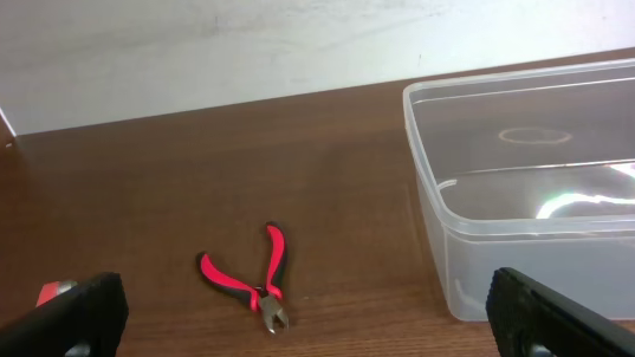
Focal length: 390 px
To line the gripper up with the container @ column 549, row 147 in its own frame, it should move 0.23 meters to the right and 0.08 meters down.
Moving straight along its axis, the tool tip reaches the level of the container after 0.26 meters.
